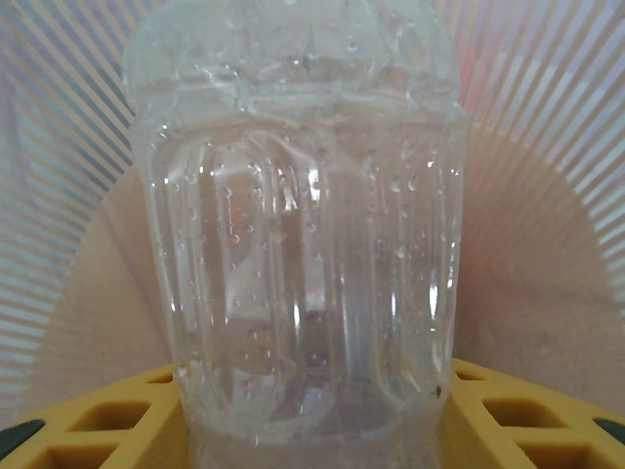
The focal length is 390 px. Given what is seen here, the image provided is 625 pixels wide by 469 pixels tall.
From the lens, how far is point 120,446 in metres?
0.058

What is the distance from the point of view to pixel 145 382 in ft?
0.256

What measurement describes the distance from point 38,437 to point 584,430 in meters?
0.085

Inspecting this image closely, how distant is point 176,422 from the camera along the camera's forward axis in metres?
0.065

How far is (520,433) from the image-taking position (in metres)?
0.059

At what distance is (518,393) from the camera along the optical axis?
2.79 inches

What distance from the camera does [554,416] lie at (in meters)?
0.063

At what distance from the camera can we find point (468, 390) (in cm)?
7.2

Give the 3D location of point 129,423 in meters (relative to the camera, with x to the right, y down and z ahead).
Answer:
(-0.034, 0.036, 0.072)

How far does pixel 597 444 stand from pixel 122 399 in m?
0.079

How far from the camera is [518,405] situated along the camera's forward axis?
0.070 metres

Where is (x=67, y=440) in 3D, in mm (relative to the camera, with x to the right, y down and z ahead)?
(-37, 32, 59)

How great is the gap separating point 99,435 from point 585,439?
7.4 centimetres

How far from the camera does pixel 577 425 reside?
0.060 metres

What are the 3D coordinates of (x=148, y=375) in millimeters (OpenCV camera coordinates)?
(-34, 30, 82)

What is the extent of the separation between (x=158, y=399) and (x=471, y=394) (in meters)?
0.058
